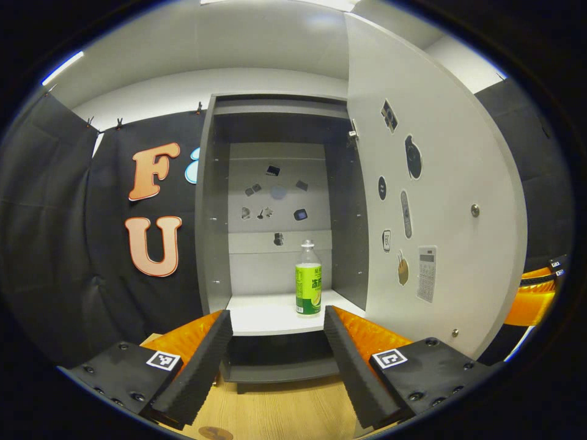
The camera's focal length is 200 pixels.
The point at (284, 203): how much farther than the green label located at (308, 278)? No need to be exact.
=> approx. 25 centimeters
The point at (334, 117): how much farther than the point at (388, 140)? No need to be exact.
=> approx. 15 centimeters
The point at (180, 102): how much farther than the white shelf located at (259, 318)? No need to be exact.
=> approx. 43 centimeters
